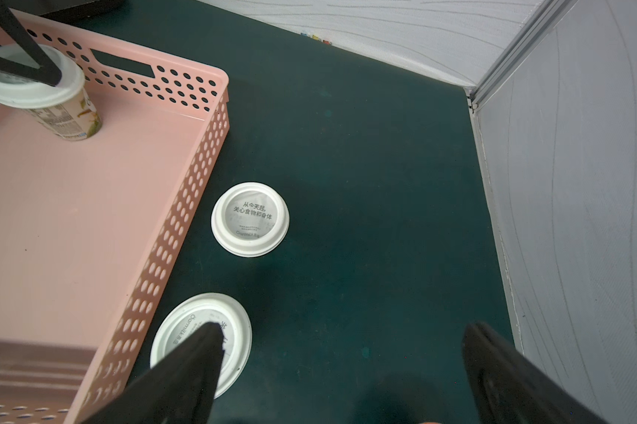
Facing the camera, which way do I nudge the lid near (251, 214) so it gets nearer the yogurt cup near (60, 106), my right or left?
Right.
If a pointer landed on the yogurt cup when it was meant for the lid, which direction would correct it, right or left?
Right.
